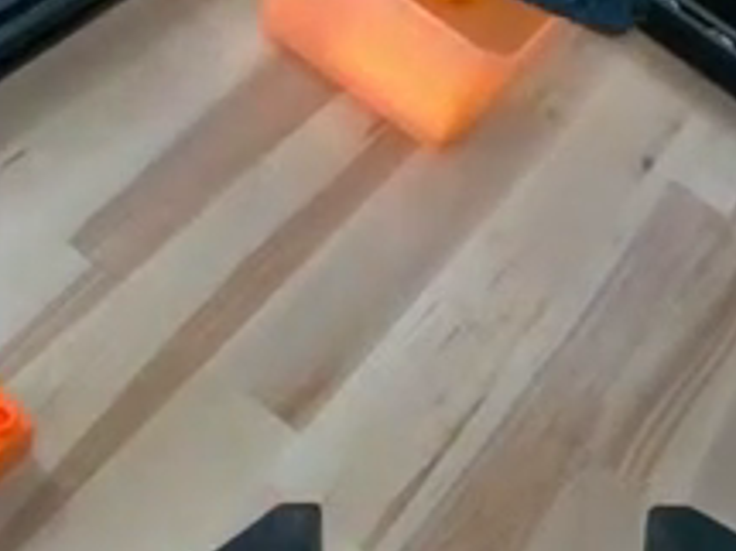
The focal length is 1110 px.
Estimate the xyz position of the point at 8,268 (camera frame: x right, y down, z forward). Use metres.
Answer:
(-0.129, -0.002, 0.405)

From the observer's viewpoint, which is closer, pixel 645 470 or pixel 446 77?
pixel 645 470

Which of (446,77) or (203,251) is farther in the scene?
(446,77)

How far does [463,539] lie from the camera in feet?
1.294

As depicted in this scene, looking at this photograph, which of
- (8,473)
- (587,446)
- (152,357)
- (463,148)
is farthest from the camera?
(463,148)

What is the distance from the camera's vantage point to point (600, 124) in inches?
21.80

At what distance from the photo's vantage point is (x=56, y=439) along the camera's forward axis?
14.64 inches

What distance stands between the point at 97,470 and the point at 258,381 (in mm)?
68

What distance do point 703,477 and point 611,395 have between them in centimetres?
5.0

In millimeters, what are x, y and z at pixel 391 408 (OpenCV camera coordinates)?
(9, 51, 419)

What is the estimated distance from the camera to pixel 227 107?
0.483 m

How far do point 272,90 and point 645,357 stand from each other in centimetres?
20.0

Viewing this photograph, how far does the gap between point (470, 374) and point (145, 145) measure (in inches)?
6.32

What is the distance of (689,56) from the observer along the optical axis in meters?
0.605

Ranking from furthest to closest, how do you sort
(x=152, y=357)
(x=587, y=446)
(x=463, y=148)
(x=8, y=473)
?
1. (x=463, y=148)
2. (x=587, y=446)
3. (x=152, y=357)
4. (x=8, y=473)

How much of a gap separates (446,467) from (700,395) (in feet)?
0.422

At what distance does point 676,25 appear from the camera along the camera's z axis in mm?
603

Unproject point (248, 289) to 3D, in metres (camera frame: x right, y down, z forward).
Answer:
(-0.046, 0.006, 0.432)

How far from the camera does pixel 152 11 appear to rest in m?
0.503

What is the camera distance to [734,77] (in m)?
0.599

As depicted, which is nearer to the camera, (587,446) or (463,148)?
(587,446)

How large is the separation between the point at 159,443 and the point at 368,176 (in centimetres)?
16.1

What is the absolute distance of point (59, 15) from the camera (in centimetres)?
48.0
